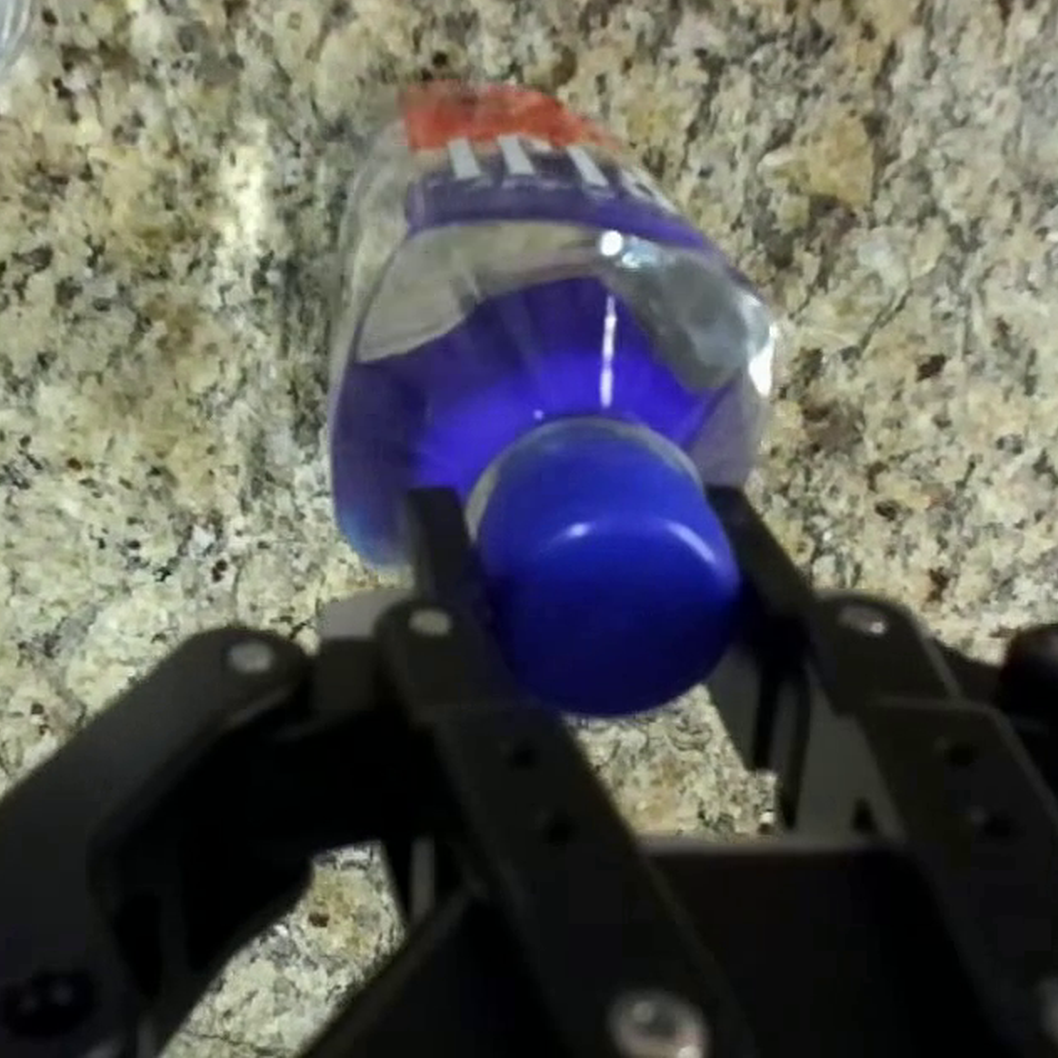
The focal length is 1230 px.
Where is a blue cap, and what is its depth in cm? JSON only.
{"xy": [611, 569], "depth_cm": 13.4}
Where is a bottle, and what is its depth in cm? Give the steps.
Pixel: (550, 339)
Edge pixels: (332, 376), (762, 423)
Apparent size = √((762 - 332)² + (423 - 376)²) = 433 px
Real size ≈ 6.2 cm
Depth = focal length × real size / apparent size = 1230 × 6.2 / 433 = 17.6 cm
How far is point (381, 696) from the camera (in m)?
0.12
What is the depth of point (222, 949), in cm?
11.4
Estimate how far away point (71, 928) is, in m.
0.09
